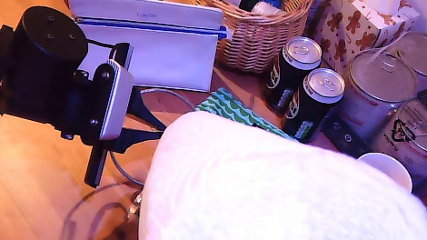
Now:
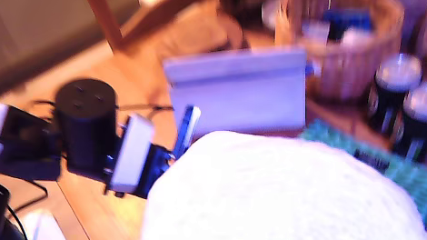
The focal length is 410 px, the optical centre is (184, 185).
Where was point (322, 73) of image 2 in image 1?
[232, 40]
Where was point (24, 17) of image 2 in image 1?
out of view
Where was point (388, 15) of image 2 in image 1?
out of view
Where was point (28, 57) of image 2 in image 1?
out of view
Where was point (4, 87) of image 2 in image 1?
out of view
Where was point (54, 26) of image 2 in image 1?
out of view
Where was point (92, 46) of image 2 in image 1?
out of view
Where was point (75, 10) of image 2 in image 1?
out of view
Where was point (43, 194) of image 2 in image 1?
out of view
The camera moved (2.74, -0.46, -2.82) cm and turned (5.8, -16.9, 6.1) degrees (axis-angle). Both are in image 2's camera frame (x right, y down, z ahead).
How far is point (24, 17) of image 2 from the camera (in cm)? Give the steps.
In image 1: out of view, so can't triangulate
Depth ≈ 197.9 cm
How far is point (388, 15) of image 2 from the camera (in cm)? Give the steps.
In image 1: out of view, so can't triangulate
Depth ≈ 68.2 cm
